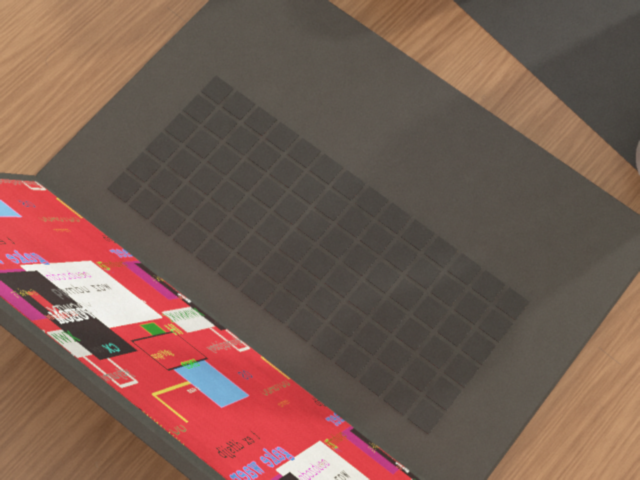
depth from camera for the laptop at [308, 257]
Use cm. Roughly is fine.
79
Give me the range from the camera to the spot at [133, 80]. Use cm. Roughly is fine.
83
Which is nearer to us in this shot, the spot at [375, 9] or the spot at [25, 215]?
spot at [25, 215]
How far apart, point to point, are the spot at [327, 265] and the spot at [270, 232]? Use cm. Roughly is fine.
4
